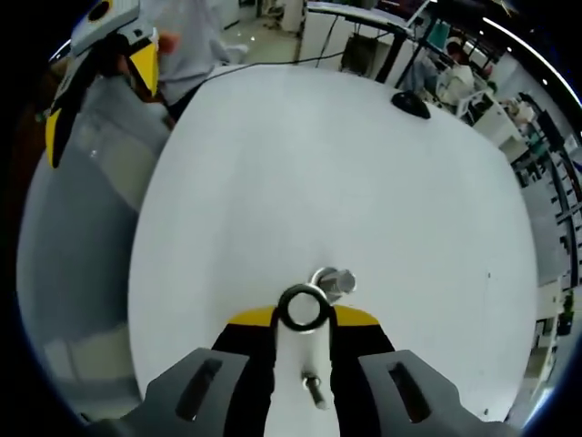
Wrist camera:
How far from the camera would you say the washer at 283,309 is? Round it. Reply in plain English. It's 11 centimeters away.
Camera distance of pixel 238,68? Round it. Reply in plain English. That's 32 centimeters.
Report the depth value at pixel 148,136. Round it. Reply in plain English. The camera is 20 centimeters from pixel 148,136.
What distance is there between pixel 148,136 and the washer at 283,309? Round it. Reply in plain English. Close to 30 centimeters.
Of the two, pixel 400,281 and pixel 271,109, which one is farther back? Reply in plain English. Pixel 271,109 lies farther out.
Give the depth of pixel 435,96 relative to the camera. Round it. Reply in plain English. Looks like 105 centimeters.
